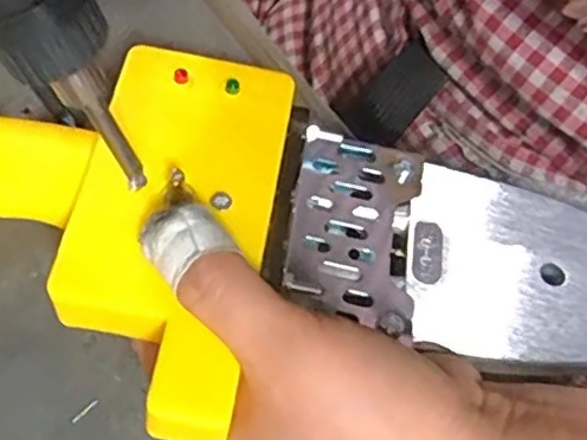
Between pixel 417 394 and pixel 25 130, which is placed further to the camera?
pixel 25 130

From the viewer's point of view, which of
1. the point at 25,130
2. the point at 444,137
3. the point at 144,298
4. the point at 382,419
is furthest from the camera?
the point at 444,137

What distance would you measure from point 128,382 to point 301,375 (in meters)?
0.098

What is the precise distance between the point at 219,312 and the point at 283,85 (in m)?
0.097

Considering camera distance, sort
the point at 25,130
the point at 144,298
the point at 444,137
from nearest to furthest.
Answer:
the point at 144,298 < the point at 25,130 < the point at 444,137

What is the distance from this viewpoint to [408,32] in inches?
12.77

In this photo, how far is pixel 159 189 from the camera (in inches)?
8.68

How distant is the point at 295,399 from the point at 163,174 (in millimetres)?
84

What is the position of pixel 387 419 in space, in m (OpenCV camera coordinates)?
(0.023, 0.049, 0.178)

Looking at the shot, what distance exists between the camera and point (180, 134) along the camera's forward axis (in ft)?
0.764

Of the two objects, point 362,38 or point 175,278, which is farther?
point 362,38

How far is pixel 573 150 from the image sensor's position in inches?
11.55

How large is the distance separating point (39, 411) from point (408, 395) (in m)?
0.141

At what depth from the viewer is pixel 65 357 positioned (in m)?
0.256

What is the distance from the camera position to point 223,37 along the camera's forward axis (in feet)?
1.002

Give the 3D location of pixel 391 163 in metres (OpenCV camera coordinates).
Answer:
(0.034, -0.020, 0.258)

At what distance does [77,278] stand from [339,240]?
8.5 cm

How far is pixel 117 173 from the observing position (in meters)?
0.221

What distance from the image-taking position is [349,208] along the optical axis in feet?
0.806

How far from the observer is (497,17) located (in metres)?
0.272

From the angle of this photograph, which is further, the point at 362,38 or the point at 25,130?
the point at 362,38

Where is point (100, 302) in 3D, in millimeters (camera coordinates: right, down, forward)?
(-55, 23, 201)
